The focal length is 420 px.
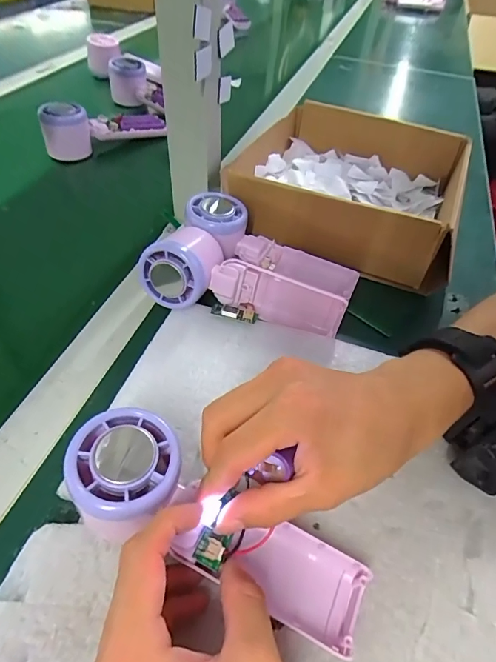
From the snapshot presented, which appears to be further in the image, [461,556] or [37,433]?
[37,433]

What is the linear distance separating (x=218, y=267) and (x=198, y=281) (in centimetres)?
2.2

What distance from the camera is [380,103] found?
80.7 cm

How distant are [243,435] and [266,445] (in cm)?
1.3

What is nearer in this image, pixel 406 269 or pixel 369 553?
pixel 369 553

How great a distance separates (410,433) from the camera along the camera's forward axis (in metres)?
0.22

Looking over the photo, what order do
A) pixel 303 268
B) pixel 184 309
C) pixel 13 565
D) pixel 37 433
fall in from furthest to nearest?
pixel 303 268, pixel 184 309, pixel 37 433, pixel 13 565

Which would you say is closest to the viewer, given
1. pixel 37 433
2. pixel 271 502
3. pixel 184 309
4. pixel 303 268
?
pixel 271 502

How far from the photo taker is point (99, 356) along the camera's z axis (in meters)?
0.33

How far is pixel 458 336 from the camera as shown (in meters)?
0.26

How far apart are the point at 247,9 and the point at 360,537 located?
2.42m

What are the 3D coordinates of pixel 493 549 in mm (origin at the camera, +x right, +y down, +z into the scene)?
(140, 125, 241)

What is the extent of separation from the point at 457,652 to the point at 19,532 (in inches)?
9.51

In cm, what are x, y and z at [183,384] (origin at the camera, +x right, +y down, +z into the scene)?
(-4.6, 3.9, 30.6)

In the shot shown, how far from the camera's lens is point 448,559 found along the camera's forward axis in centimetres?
23.6

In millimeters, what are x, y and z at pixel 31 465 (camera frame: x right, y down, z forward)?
(-138, 86, 269)

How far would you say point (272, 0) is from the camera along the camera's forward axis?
1.85 metres

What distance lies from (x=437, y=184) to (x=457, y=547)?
1.296ft

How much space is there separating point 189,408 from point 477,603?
19.8 cm

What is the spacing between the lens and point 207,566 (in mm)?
207

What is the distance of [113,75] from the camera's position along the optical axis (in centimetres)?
64.9

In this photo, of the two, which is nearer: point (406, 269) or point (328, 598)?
point (328, 598)

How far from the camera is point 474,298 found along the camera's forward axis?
0.40 m
